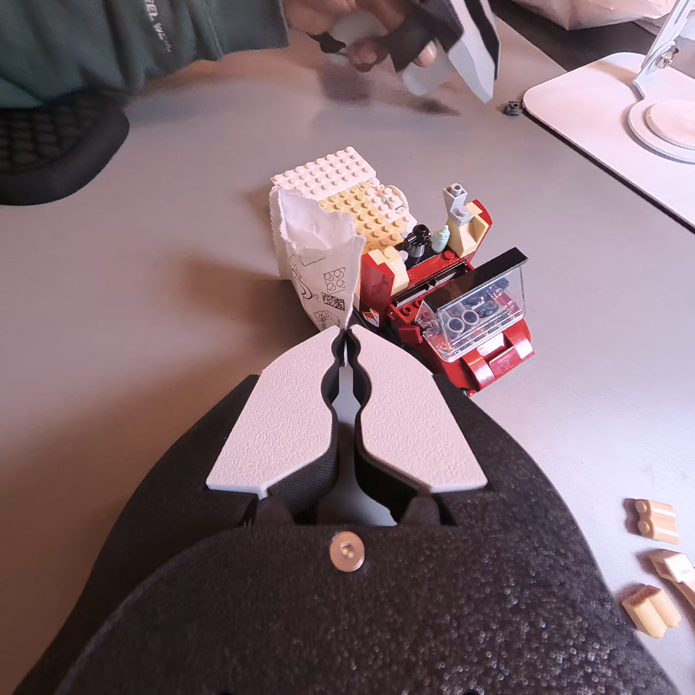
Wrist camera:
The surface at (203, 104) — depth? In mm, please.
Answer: 267 mm.
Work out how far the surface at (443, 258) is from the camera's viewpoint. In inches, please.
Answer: 6 in.
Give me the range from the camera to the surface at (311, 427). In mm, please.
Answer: 77 mm.
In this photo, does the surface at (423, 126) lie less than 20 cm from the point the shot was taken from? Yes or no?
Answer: No.
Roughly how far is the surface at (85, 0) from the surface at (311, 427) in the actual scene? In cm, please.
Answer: 32 cm.
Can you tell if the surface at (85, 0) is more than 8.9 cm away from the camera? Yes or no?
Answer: Yes.
